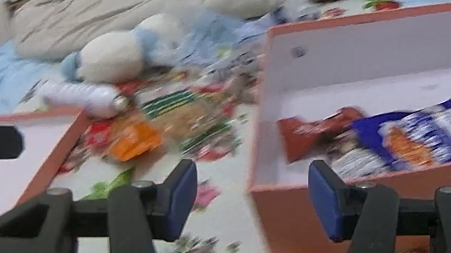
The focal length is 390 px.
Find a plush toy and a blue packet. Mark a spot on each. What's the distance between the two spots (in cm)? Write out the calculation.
Plush toy: pixel (117, 56), depth ≈ 69.2 cm
Blue packet: pixel (432, 136), depth ≈ 40.4 cm
Gap across the image ≈ 47.0 cm
Depth gap = 69.2 - 40.4 = 28.8 cm
Total distance = sqrt(gap across the image^2 + depth gap^2) = sqrt(47.0^2 + 28.8^2) = 55.1 cm
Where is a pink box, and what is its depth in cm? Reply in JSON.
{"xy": [406, 58], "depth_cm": 58.4}
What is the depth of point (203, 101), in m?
0.630
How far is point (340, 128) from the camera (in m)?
0.480
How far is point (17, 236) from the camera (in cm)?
6.9
